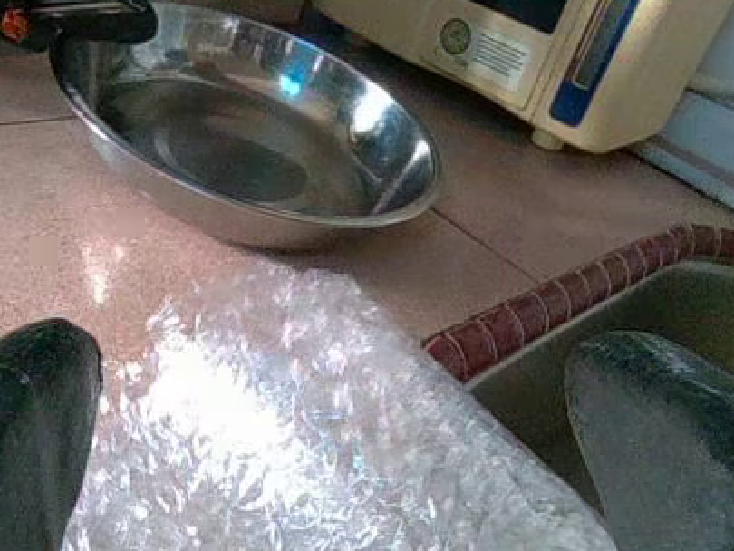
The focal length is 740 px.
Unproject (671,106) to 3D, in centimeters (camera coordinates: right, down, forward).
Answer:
(17.5, -9.8, 44.8)

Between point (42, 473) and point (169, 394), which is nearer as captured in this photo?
point (42, 473)

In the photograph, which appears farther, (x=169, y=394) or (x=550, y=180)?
(x=550, y=180)

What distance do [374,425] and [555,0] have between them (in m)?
0.30

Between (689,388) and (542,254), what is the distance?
244 millimetres

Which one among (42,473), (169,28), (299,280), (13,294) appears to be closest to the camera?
(42,473)

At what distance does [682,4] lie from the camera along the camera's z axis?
366mm

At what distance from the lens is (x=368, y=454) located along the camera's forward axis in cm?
14.6

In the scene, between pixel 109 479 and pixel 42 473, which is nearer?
pixel 42 473

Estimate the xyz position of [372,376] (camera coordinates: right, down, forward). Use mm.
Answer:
(1, 22, 163)

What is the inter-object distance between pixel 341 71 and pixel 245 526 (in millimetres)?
279

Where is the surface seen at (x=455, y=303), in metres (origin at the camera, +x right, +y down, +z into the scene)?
(0.032, 0.010, 0.271)

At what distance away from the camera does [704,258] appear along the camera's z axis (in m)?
0.38

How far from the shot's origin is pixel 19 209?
241 millimetres

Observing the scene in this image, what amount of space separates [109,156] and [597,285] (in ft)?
0.62

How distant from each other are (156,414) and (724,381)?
0.362ft

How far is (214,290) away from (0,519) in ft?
0.56

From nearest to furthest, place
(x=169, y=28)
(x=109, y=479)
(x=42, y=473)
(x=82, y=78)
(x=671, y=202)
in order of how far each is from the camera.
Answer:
(x=42, y=473) < (x=109, y=479) < (x=82, y=78) < (x=169, y=28) < (x=671, y=202)

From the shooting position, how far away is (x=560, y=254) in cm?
32.5

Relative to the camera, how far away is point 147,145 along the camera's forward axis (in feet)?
0.98

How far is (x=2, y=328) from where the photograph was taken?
0.628 feet

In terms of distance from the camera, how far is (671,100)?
442 mm

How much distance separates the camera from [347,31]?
47.5 cm
